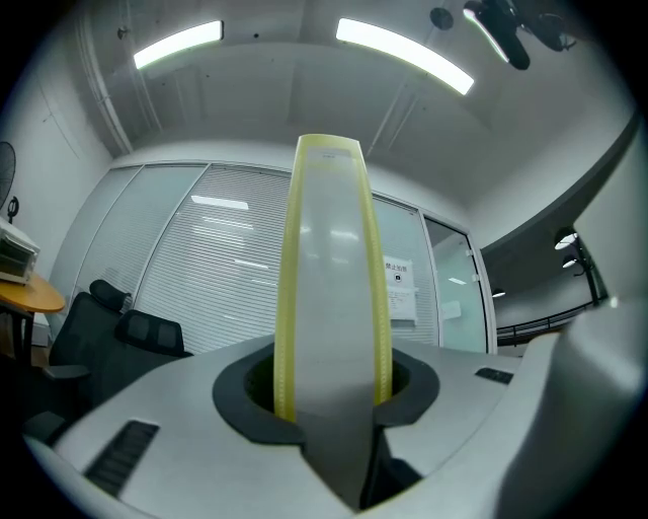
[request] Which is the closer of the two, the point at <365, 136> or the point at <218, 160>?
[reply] Should be the point at <218, 160>.
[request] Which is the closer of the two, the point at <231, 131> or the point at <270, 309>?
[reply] Should be the point at <270, 309>.
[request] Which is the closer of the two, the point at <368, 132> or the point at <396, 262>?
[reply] Should be the point at <396, 262>.
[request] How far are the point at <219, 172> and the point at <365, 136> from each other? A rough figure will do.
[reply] Around 1650mm.
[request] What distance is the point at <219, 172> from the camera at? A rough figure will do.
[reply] Around 1122mm.
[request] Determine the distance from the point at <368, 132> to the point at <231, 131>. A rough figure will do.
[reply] Roughly 1623mm.
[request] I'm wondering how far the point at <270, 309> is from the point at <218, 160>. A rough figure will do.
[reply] I'd say 1454mm.
